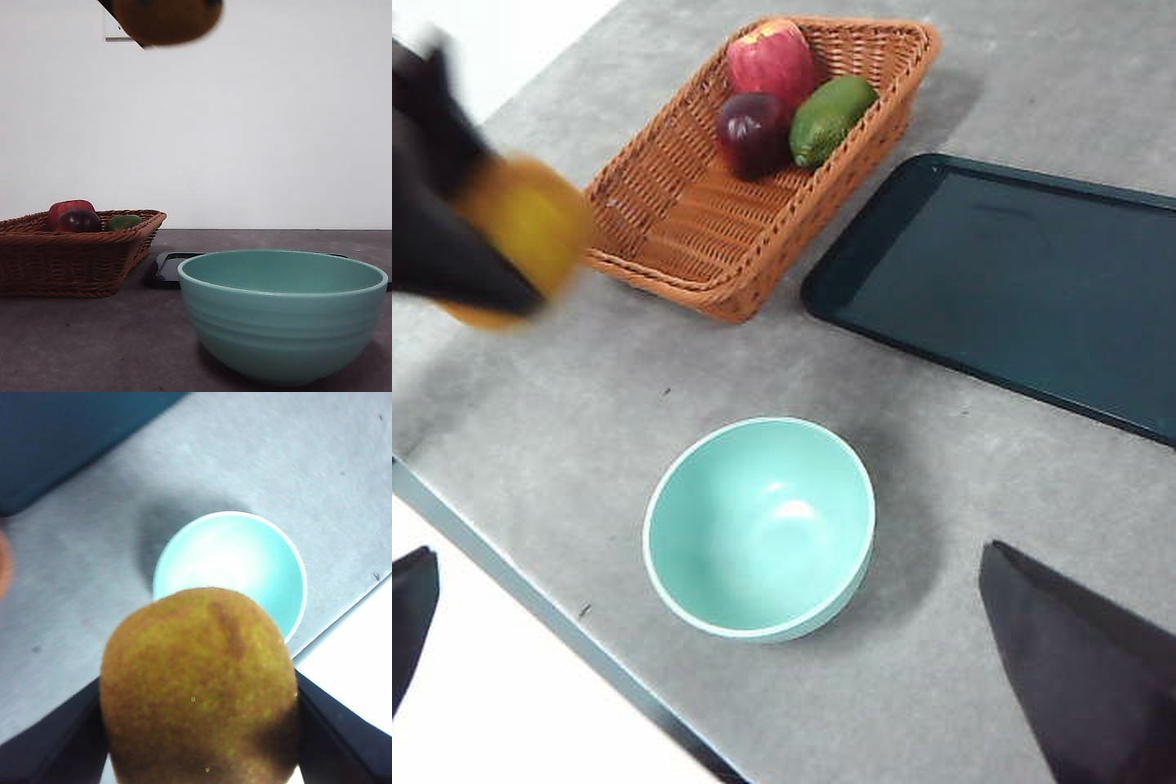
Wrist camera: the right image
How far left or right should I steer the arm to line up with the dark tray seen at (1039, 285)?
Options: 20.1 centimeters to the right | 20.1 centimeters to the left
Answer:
20.1 centimeters to the right
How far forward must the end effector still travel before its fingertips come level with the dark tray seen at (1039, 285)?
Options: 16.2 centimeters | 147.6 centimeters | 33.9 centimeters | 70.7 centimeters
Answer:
33.9 centimeters
